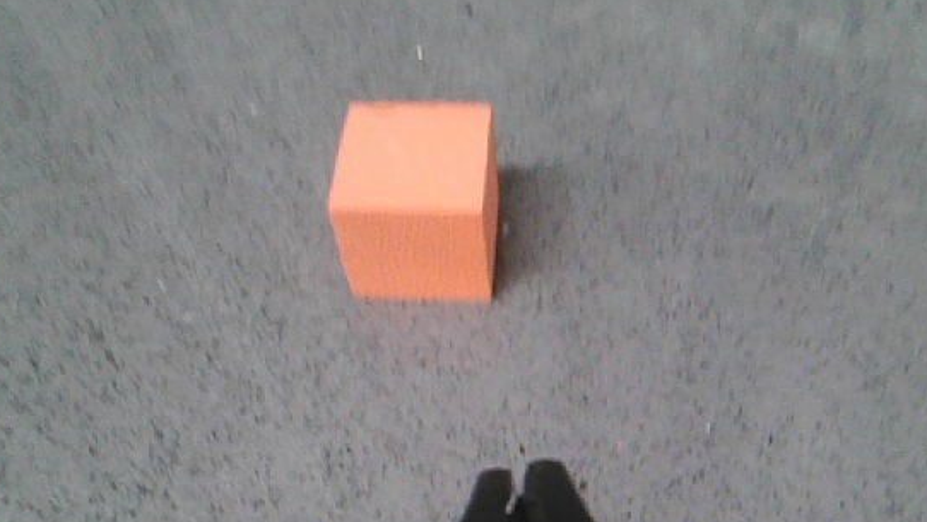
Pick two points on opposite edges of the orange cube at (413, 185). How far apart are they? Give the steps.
Real span ≈ 8.2 cm
Endpoints: (411, 299), (416, 104)
Span in pixels = √((416 − 411)² + (299 − 104)²) = 195 px
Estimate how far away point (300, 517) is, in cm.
30.9
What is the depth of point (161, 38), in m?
0.48
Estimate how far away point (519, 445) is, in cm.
32.4
